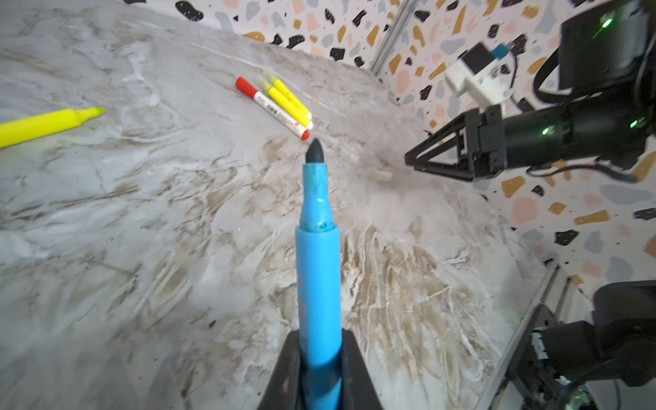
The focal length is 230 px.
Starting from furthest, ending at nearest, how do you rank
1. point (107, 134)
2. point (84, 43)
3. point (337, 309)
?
1. point (84, 43)
2. point (107, 134)
3. point (337, 309)

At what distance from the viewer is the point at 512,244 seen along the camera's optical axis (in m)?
0.506

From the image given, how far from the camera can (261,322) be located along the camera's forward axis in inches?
8.11

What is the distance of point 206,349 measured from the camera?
0.586ft

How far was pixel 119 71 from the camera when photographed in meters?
0.296

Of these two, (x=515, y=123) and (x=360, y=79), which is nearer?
(x=515, y=123)

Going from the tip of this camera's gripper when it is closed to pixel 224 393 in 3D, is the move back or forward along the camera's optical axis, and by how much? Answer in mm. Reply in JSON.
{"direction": "forward", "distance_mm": 75}

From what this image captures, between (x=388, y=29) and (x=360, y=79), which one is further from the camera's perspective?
(x=388, y=29)

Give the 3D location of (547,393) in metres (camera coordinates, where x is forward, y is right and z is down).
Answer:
(0.295, 0.286, 0.212)

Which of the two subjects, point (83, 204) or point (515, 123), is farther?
point (515, 123)

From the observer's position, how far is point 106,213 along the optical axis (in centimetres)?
20.0

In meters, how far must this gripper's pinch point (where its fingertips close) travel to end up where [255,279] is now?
0.146

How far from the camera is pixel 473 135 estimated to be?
250 millimetres

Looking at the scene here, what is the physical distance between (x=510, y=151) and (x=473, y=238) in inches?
9.23

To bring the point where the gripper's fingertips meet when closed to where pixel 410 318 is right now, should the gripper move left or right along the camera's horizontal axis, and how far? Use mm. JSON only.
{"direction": "right", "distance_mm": 104}

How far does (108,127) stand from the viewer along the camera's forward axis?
0.245 metres

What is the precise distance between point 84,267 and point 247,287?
12.0cm

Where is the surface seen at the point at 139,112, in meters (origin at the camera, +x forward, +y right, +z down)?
(0.274, -0.219, -0.115)

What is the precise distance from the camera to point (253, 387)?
0.178 metres

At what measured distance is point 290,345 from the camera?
7.2 centimetres

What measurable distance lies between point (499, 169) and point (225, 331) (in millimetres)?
302

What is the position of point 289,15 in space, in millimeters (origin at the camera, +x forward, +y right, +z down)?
(560, -85, -452)

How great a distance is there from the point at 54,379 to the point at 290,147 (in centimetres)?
31.1

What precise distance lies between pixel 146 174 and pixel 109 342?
0.479 feet

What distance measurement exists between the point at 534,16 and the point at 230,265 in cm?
76.3

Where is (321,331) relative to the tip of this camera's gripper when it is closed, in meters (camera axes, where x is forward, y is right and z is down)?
(-0.026, 0.000, -0.019)

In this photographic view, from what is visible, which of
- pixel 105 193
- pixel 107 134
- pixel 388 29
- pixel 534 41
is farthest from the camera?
pixel 388 29
